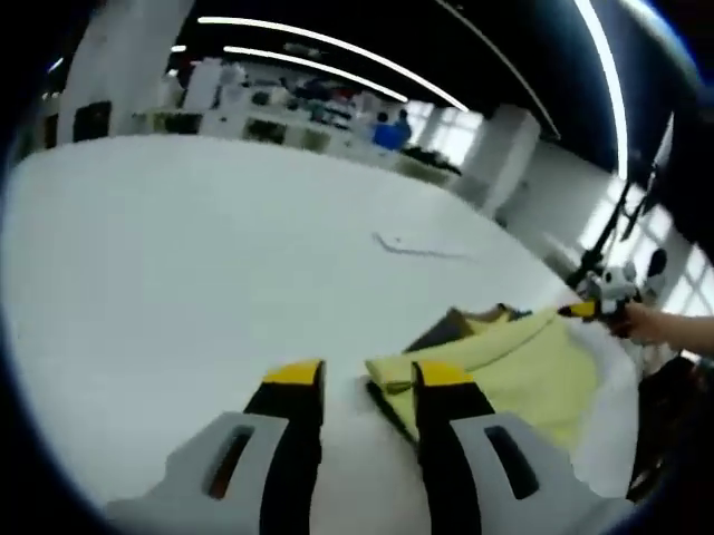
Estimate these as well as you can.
Okay, the spot at (184, 206) versus the spot at (227, 195): which one's closer to the camera?
The spot at (184, 206).

dist the spot at (340, 356) to the spot at (227, 195)? No need to be exact.
Approximately 0.30 m.

Which has the lower depth value, the spot at (340, 356) or the spot at (291, 169)?
The spot at (340, 356).

How much distance separates the camera from the spot at (492, 118)? No need to be exact.
Approximately 3.47 m.

